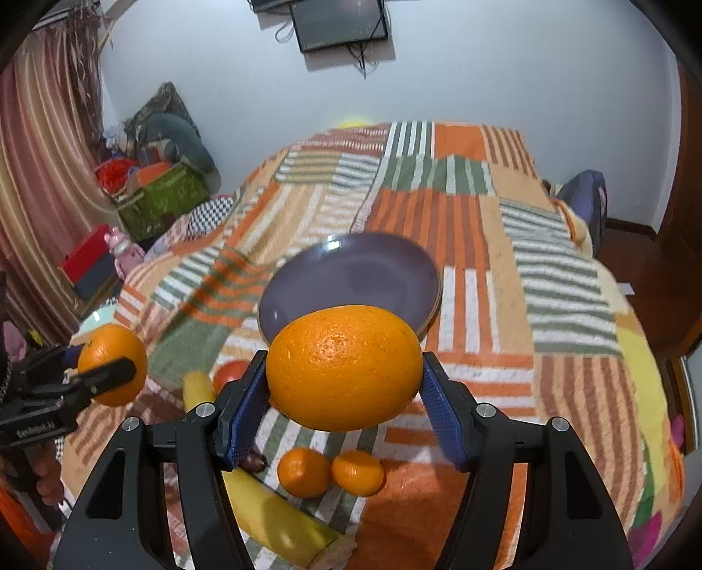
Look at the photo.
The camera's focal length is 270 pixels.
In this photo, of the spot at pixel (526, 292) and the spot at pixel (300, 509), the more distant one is the spot at pixel (526, 292).
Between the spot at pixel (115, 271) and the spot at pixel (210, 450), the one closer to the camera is the spot at pixel (210, 450).
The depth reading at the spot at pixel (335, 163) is 48 cm.
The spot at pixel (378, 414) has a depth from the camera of 9 cm.
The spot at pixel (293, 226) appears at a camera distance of 43 cm.
